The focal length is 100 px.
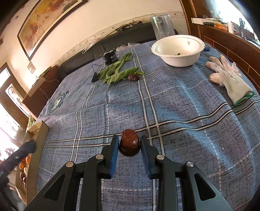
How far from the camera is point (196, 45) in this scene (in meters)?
0.175

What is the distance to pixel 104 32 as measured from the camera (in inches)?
41.04

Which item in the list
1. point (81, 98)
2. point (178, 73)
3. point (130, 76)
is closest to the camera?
point (178, 73)

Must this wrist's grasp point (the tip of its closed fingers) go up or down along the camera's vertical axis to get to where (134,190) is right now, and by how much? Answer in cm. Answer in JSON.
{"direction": "down", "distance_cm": 6.0}

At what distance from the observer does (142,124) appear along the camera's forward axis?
15.0cm

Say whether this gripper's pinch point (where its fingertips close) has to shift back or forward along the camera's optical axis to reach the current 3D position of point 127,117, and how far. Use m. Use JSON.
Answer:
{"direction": "forward", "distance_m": 0.042}

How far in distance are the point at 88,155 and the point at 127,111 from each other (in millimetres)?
107

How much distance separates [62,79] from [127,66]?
1.606 metres

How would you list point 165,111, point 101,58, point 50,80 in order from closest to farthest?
point 165,111, point 101,58, point 50,80

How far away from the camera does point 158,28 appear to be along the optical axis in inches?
10.10

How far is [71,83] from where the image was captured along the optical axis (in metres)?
0.453

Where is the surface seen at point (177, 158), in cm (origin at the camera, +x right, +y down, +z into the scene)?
(6.0, 5.7, 10.3)

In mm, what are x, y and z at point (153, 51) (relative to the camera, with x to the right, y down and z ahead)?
(63, -156, 217)

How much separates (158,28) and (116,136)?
1.249 ft

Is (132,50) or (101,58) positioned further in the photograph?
(101,58)

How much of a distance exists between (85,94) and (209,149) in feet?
1.059

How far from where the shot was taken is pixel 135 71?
256 millimetres

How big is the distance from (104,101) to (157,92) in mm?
116

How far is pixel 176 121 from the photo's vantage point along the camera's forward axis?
0.127 metres

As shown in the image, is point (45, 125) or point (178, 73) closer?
point (178, 73)

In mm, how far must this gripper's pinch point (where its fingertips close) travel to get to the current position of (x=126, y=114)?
56

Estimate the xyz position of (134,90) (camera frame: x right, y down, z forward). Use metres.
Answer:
(0.014, -0.045, 0.205)

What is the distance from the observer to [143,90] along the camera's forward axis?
0.197 m

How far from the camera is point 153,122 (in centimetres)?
14.1

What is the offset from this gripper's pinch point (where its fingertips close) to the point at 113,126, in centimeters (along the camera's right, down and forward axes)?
(-2.8, -1.2, 4.3)

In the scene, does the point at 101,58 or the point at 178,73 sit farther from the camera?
the point at 101,58

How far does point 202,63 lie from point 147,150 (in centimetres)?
26.7
